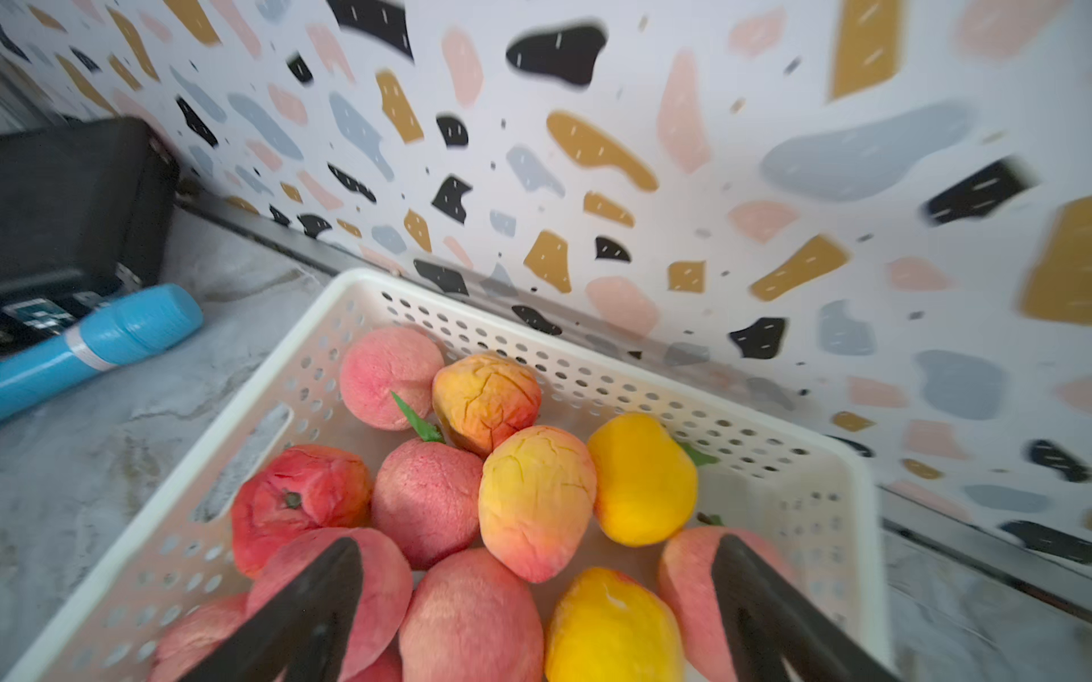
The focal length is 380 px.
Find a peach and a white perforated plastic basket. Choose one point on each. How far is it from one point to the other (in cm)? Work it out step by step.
Peach: pixel (487, 394), depth ≈ 23.5 cm
White perforated plastic basket: pixel (786, 484), depth ≈ 24.3 cm
Gap across the image ≈ 19.7 cm
Depth gap = 24.3 - 23.5 = 0.8 cm
Total distance = √(gap across the image² + depth gap²) = √(19.7² + 0.8²) = 19.7 cm
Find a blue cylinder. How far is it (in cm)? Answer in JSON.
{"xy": [131, 330], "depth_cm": 28.2}
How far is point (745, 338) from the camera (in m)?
0.249
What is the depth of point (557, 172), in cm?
22.0
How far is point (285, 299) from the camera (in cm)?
34.5
